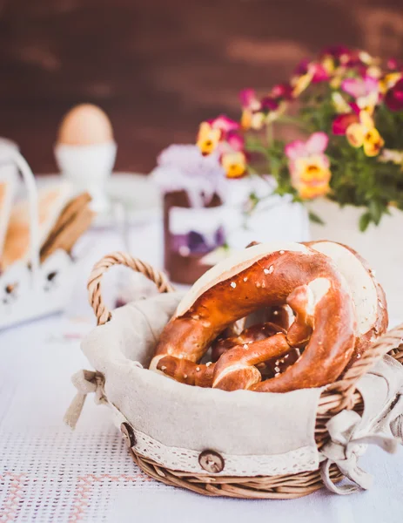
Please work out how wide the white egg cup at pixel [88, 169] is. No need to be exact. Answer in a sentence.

The real-world width of the white egg cup at pixel [88, 169] is close to 0.05 meters.

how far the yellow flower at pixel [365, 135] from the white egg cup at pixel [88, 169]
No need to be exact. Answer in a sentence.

The straight-line distance between the yellow flower at pixel [365, 135] and the white egg cup at pixel [88, 169] is 0.35 meters.

